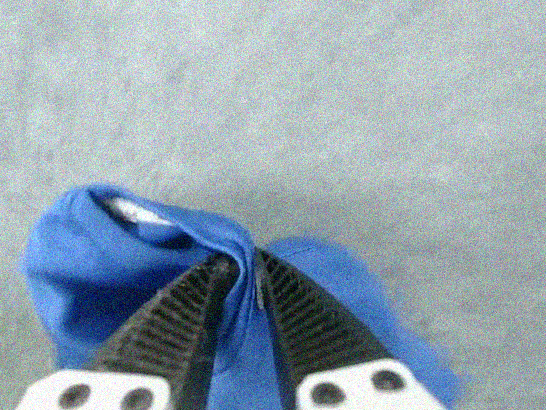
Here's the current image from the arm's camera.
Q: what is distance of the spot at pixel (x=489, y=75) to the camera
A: 23.0cm
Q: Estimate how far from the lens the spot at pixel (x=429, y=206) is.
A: 23.1cm
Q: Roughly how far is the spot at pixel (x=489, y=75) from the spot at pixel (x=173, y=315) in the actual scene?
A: 22.8cm
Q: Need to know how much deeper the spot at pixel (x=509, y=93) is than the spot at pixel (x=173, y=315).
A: 13.2cm
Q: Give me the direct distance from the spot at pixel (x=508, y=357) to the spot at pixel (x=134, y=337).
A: 22.7cm
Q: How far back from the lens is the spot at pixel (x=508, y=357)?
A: 22.6cm
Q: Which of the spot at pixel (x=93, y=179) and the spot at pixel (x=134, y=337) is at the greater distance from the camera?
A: The spot at pixel (x=93, y=179)
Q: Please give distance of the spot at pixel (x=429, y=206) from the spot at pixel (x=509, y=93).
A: 8.1cm
